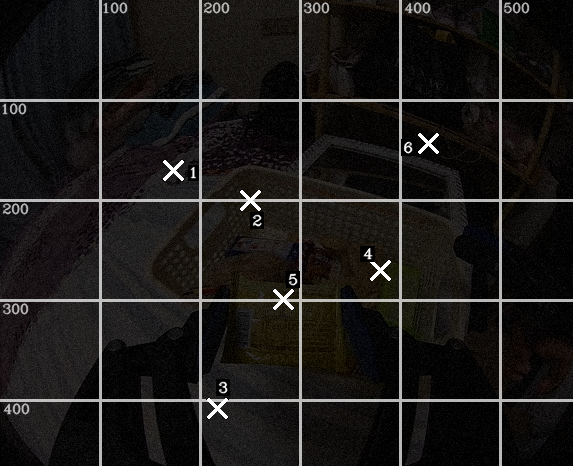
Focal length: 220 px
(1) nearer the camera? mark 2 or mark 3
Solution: mark 3
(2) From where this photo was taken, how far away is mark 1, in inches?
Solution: 26.5
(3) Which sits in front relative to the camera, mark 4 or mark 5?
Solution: mark 5
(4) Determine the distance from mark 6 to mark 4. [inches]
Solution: 31.6
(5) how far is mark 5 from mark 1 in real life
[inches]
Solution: 28.6
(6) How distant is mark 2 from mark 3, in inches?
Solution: 10.8
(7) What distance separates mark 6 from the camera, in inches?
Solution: 27.7
